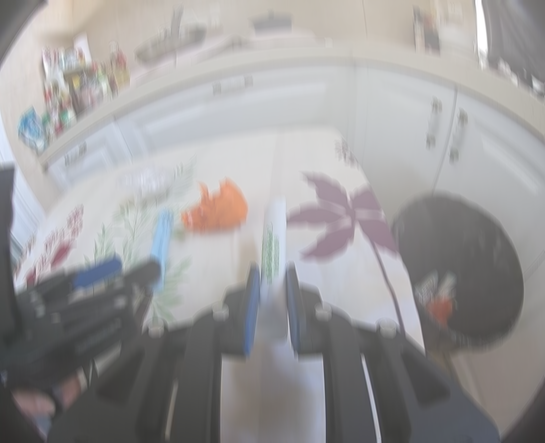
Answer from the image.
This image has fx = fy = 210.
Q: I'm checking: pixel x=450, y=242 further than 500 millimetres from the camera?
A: no
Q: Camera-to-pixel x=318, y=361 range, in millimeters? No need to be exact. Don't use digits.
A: one hundred five millimetres
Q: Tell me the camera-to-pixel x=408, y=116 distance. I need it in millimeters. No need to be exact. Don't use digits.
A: four hundred twenty-four millimetres
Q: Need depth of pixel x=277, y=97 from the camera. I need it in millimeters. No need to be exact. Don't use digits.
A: five hundred seventy-six millimetres
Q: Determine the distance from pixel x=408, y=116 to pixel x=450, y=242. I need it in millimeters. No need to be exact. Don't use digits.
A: three hundred forty-three millimetres
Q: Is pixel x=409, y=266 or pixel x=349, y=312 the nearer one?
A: pixel x=349, y=312
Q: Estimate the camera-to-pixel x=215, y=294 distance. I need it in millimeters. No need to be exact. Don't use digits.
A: one hundred forty-eight millimetres
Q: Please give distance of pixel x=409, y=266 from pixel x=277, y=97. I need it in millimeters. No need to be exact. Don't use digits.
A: five hundred eighty-three millimetres
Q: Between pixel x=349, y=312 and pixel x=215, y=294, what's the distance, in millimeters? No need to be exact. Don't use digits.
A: ninety-seven millimetres
